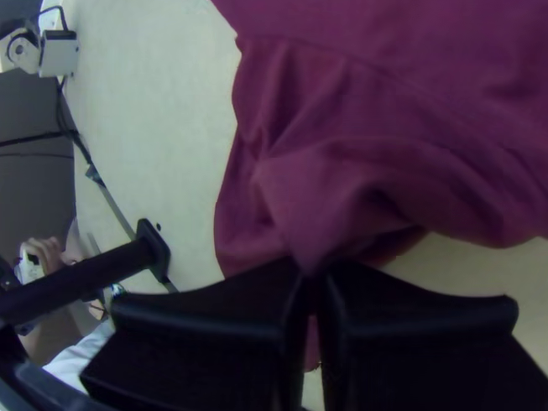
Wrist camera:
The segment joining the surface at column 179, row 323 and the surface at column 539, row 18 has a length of 13 cm.
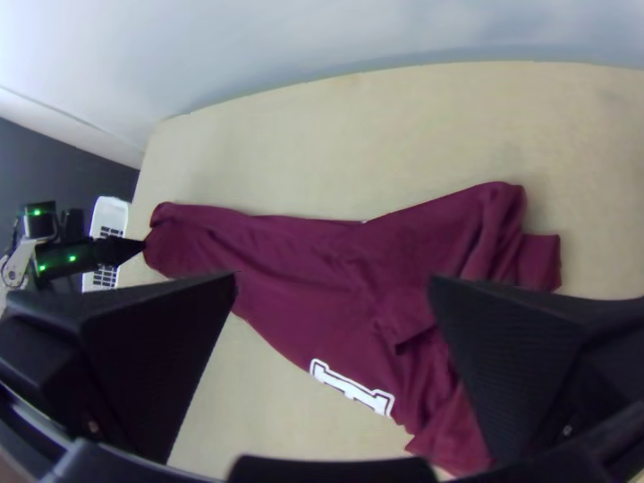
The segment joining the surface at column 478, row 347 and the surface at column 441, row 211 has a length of 19 cm.
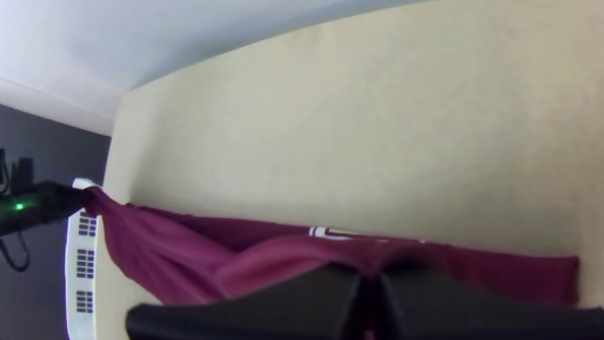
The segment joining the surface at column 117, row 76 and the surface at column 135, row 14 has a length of 28 cm.
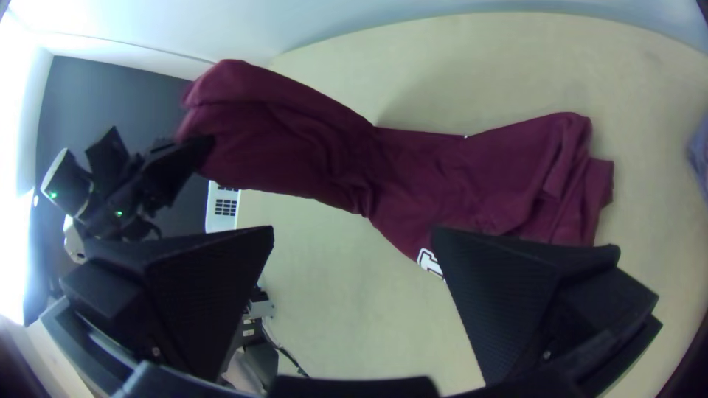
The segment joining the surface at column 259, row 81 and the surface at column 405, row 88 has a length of 22 cm.
